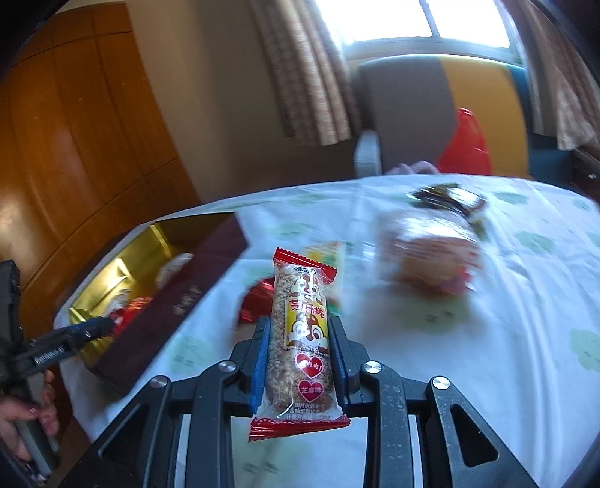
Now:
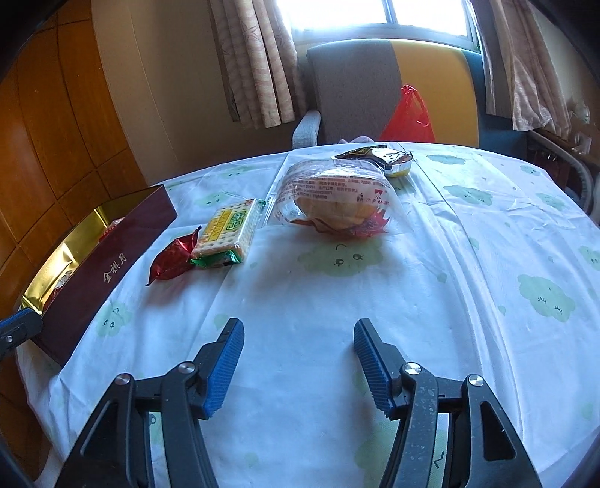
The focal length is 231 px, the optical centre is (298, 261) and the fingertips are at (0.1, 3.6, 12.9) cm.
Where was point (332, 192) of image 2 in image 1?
[432, 254]
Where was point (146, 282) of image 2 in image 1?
[233, 326]
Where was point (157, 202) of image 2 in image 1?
[229, 229]
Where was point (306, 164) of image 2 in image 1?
[401, 217]
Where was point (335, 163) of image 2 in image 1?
[429, 216]
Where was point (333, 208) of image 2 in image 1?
[432, 268]
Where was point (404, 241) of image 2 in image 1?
[485, 299]
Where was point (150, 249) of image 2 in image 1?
[224, 280]
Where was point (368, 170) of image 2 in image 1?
[461, 229]
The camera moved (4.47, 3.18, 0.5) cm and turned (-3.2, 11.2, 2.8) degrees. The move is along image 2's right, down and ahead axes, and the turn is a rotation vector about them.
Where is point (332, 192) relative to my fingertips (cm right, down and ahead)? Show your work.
In image 1: (432, 254)
Lens distortion: too large to triangulate
Estimated depth ≈ 16.2 cm
Right of the camera ≈ 2.5 cm
Down from the camera ≈ -5.0 cm
From the fingertips = (right, down, depth) - fingertips = (2.5, -5.0, 16.2) - (0.1, 3.6, 12.9) = (2.4, -8.6, 3.3) cm
Between the fingers? no
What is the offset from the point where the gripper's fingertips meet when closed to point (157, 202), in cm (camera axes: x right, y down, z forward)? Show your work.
In image 1: (229, 229)
Lens distortion: too large to triangulate
Estimated depth ≈ 26.3 cm
Right of the camera ≈ -19.2 cm
Down from the camera ≈ -8.0 cm
From the fingertips = (right, down, depth) - fingertips = (-19.2, -8.0, 26.3) - (0.1, 3.6, 12.9) = (-19.3, -11.6, 13.4) cm
Between the fingers? no
